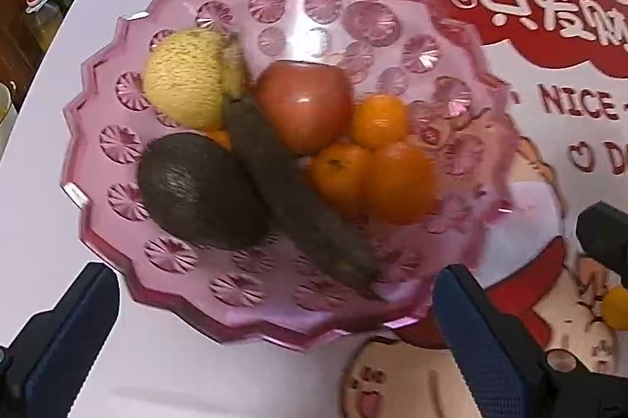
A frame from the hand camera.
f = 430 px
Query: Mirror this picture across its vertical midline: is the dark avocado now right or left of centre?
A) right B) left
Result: A)
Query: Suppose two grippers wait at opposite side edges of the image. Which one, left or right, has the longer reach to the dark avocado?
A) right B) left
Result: A)
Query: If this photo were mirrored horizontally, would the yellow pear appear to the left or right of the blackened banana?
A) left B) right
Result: B)
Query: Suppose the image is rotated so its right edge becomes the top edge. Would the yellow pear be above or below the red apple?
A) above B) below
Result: B)
